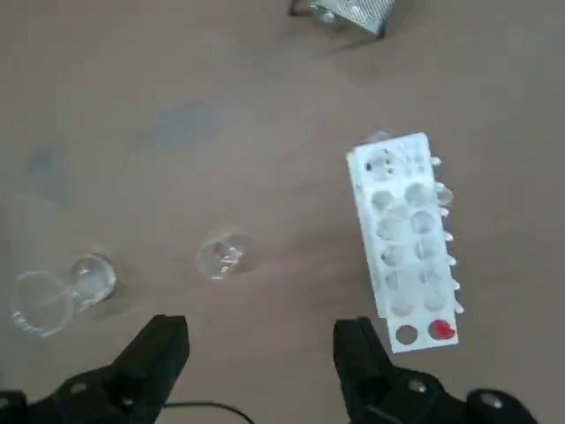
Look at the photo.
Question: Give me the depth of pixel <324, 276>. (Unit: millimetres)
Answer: Estimated at 458 mm.

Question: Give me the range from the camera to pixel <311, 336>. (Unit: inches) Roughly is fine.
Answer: Roughly 19 in.

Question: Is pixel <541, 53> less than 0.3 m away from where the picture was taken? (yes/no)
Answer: no

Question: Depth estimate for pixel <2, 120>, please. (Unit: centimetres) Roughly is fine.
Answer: Approximately 47 cm.

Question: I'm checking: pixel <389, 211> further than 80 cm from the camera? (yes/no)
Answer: no

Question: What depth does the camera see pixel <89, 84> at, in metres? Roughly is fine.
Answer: 0.45 m or so.

